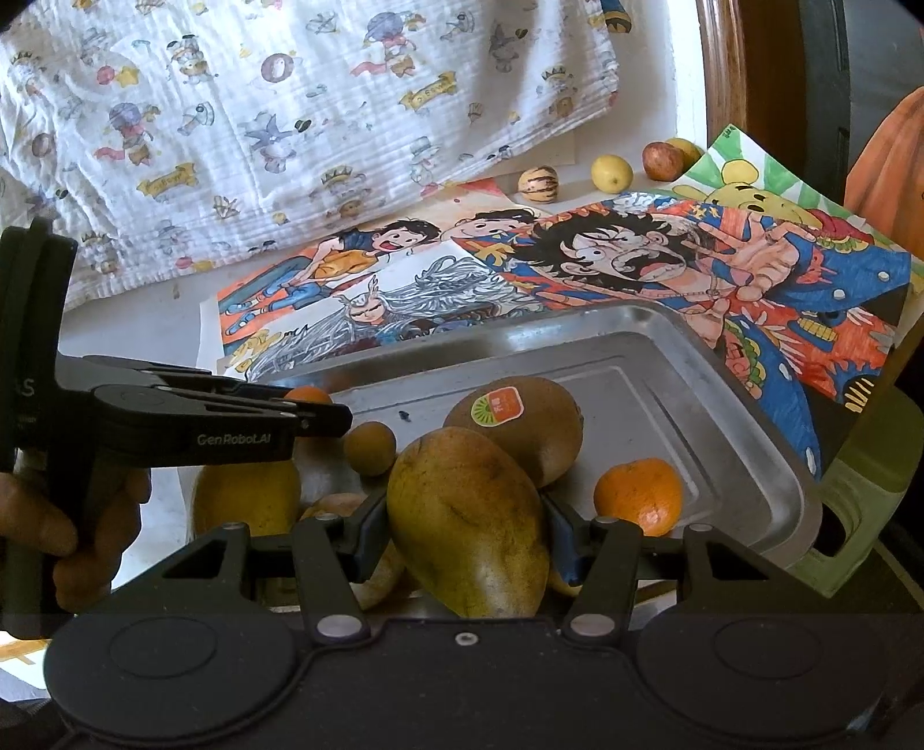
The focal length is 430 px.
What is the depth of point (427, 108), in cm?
41.2
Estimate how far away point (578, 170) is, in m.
0.56
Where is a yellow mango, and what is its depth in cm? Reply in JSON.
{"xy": [249, 499], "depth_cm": 17.2}
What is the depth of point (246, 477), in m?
0.17
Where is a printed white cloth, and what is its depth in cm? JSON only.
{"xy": [289, 116], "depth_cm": 36.2}
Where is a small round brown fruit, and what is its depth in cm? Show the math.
Pixel: (370, 449)
Edge pixels: (346, 461), (395, 437)
Span in pixels = √((395 − 346)² + (461 − 437)²) = 55 px
Physical span ≈ 2.8 cm
Depth = focal length × physical span ÷ span in pixels = 430 × 2.8 ÷ 55 = 21.9 cm
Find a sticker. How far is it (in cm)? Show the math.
Pixel: (498, 408)
Edge pixels: (472, 417), (520, 398)
Span in pixels = √((520 − 472)² + (417 − 398)²) = 52 px
Physical span ≈ 2.1 cm
Depth = focal length × physical span ÷ span in pixels = 430 × 2.1 ÷ 52 = 17.4 cm
